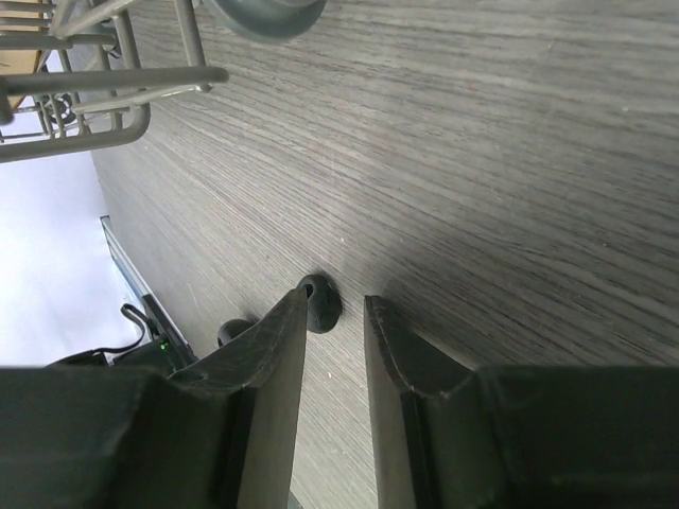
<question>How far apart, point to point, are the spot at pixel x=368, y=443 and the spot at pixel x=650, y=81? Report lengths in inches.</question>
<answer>6.8 inches.</answer>
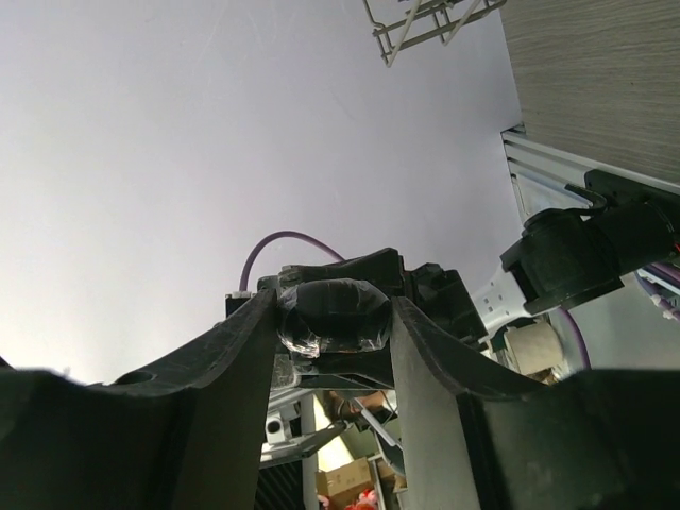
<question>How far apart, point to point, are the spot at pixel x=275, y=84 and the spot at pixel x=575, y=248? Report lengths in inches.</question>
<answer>17.4 inches.</answer>
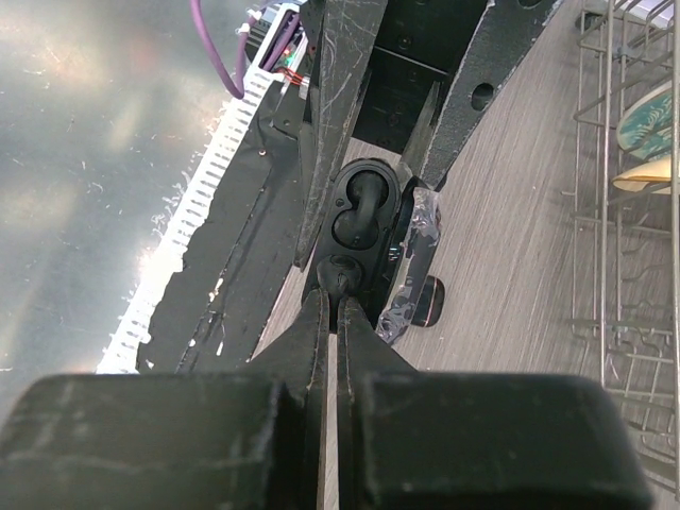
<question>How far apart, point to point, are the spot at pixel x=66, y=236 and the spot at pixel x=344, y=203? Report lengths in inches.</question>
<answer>14.6 inches.</answer>
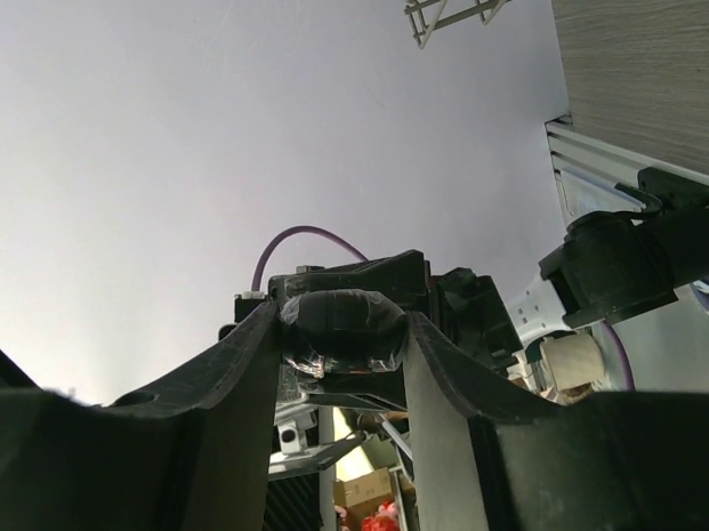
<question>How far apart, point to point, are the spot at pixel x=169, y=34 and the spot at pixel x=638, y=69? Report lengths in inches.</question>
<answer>20.3 inches.</answer>
